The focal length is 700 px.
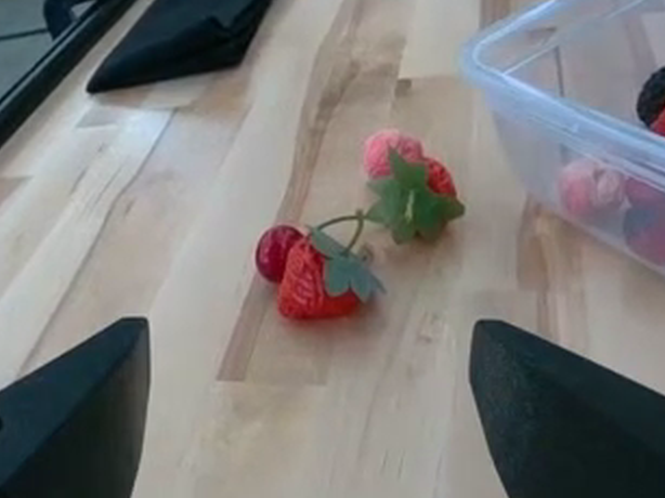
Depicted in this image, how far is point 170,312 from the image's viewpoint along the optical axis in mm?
309

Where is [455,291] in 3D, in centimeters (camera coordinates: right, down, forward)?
(4.7, 1.6, 28.5)

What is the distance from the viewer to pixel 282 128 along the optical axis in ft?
1.35

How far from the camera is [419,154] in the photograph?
0.31m

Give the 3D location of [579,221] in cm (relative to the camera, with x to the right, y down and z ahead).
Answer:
(9.9, -1.1, 29.9)

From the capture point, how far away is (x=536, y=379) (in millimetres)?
90

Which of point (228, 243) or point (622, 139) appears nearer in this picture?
point (622, 139)

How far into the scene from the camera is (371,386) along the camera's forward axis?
25.8 centimetres

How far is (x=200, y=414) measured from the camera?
26.4 centimetres

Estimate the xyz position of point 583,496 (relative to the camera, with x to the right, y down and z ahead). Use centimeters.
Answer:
(2.7, 2.7, 8.1)

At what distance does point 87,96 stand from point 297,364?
1.089ft

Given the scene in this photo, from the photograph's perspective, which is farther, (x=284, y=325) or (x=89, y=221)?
(x=89, y=221)

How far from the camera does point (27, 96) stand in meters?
0.51

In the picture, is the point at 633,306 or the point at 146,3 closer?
the point at 633,306

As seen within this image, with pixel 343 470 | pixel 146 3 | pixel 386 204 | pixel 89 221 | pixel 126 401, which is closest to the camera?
pixel 126 401

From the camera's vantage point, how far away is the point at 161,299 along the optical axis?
316mm

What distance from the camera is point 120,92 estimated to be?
0.50 metres

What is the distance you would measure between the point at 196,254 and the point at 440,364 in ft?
0.45

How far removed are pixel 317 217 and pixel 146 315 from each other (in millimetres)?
94

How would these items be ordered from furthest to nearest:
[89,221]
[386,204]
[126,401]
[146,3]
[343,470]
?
[146,3] → [89,221] → [386,204] → [343,470] → [126,401]

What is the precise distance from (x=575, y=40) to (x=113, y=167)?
264 millimetres

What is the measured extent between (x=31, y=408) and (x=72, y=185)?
36.9 cm

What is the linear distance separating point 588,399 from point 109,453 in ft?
0.18
